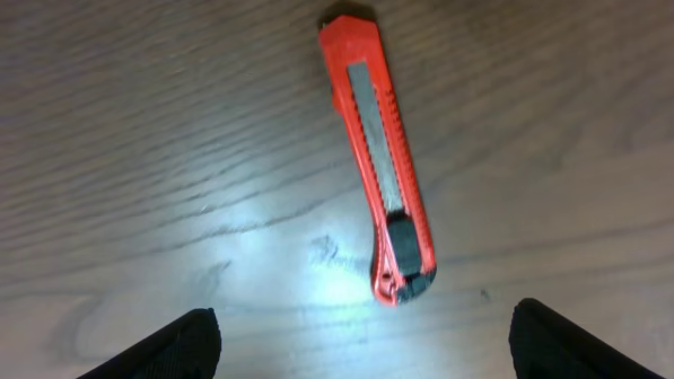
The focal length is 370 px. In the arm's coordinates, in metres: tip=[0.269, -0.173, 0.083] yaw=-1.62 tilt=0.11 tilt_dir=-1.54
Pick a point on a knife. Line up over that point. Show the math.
Knife: at (378, 169)
Where the gripper would land: (338, 192)
Gap right in the image ≈ 0.019 m
Gap up in the image ≈ 0.014 m
Image right, in the arm's axes = (cos(yaw), sin(yaw)) = (cos(-1.62), sin(-1.62)) = (-0.049, -0.999)
Image up, in the arm's axes = (-sin(yaw), cos(yaw)) = (0.999, -0.049)
Move = gap right × image right + gap up × image up = 0.019 × (-0.049, -0.999) + 0.014 × (0.999, -0.049) = (0.013, -0.020) m
Target = tip + move = (0.269, -0.173) + (0.013, -0.020) = (0.282, -0.193) m
Distance to move = √(0.013² + (-0.020)²) = 0.024 m
Lined up to begin with (within 0.02 m)? 0.024 ≥ 0.02, so no
